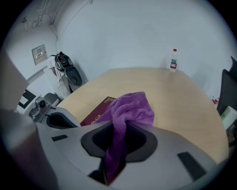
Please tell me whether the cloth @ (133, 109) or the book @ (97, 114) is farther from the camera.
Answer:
the book
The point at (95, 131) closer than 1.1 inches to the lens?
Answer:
no
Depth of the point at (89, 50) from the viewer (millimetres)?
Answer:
823 millimetres
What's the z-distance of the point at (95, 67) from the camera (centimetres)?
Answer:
101.2 centimetres
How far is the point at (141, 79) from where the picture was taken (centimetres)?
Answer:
39.1 centimetres
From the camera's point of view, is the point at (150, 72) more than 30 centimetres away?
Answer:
yes
